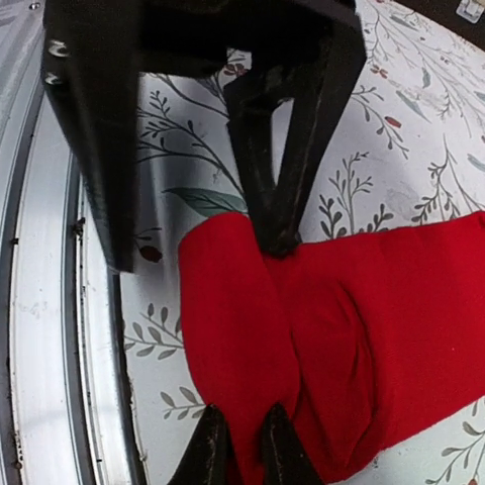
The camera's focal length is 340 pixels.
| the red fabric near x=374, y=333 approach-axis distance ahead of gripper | 2.8 centimetres |
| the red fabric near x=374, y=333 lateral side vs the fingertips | Right |
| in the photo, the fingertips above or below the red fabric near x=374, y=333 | Below |
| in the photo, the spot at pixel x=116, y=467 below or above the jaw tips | Below |
